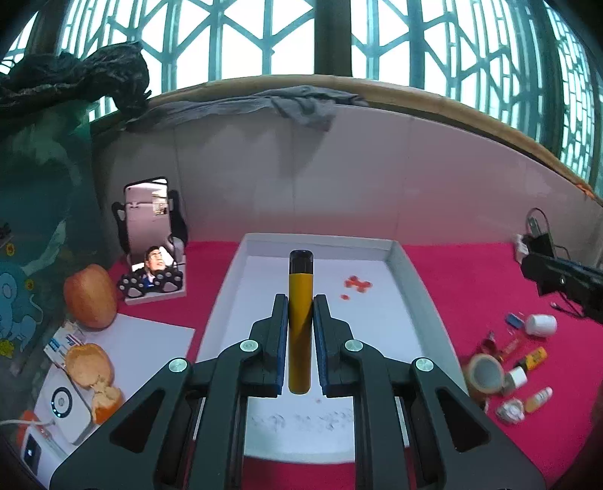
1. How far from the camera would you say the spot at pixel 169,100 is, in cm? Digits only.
28.9
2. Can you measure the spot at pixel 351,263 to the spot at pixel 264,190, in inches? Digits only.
7.3
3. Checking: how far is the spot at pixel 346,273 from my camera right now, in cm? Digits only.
35.4
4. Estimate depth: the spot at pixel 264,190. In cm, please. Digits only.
37.1
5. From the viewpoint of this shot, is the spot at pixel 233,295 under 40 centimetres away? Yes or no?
yes
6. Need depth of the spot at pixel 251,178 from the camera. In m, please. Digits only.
0.359
